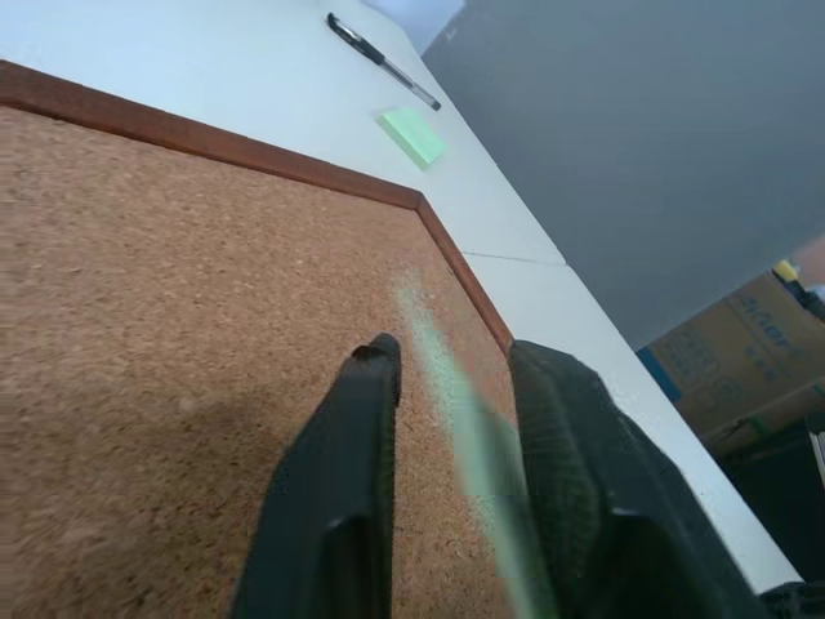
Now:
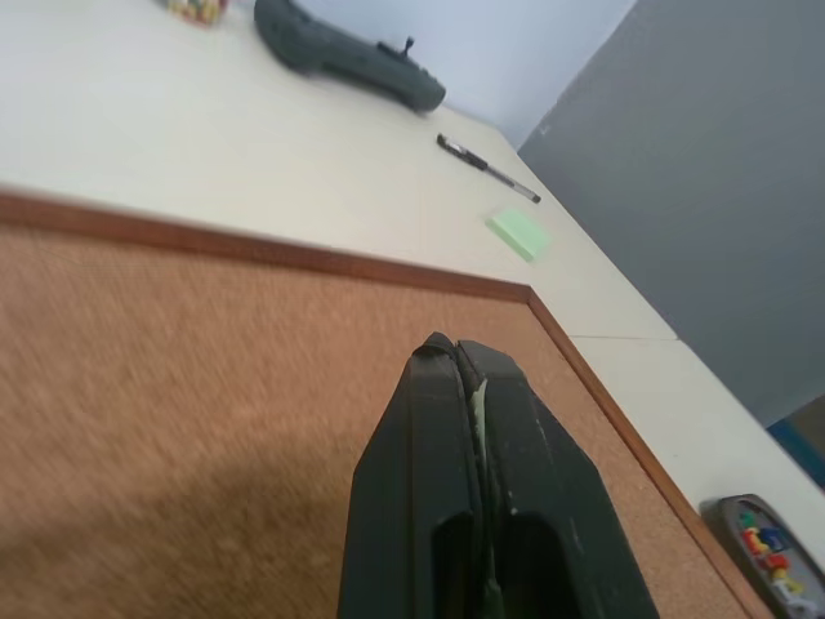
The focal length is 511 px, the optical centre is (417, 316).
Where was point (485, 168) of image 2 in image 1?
[381, 62]
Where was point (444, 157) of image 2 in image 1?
[337, 43]
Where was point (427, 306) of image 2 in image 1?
[293, 199]
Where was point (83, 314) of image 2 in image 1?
out of view
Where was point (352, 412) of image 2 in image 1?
[169, 322]
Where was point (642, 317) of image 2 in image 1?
[534, 240]
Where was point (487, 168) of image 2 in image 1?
[384, 62]
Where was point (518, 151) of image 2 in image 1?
[422, 55]
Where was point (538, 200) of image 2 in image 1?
[437, 107]
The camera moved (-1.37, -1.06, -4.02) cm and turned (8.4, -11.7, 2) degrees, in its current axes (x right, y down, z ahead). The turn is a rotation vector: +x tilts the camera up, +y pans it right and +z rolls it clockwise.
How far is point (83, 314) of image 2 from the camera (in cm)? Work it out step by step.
Match in image 1: out of view, so can't triangulate
Depth: about 14.7 cm
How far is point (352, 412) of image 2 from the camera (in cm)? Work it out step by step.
Match in image 1: (169, 322)
Lens distortion: small
Corrected for the turn = (169, 322) rotated by (-8.4, 11.7, -2) degrees = (287, 401)
Disparity in x = 287 - 352 = -65 px
Pixels from centre = 287 - 417 = -130 px
Depth = (focal length * move right - pixels from centre * move ahead) / disparity = (511 * (-1.37) - (-130) * (-4.02)) / (-65) = (-700.07 - 522.6) / (-65) = -1222.67 / (-65) = 18.8 cm
